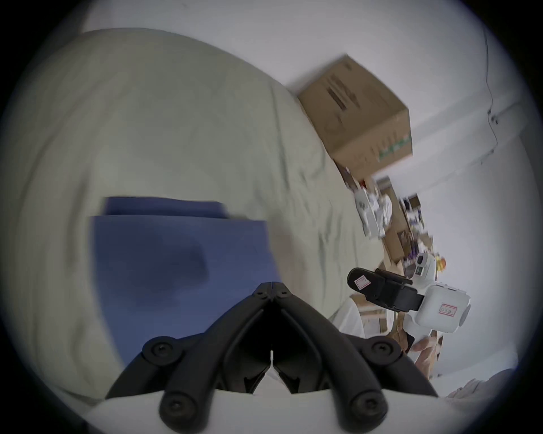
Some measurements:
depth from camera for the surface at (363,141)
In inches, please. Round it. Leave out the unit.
26
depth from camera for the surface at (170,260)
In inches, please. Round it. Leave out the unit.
6
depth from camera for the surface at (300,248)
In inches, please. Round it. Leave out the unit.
13
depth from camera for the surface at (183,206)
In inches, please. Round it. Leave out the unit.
8
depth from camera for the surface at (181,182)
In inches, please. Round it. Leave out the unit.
8
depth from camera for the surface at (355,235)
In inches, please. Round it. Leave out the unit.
23
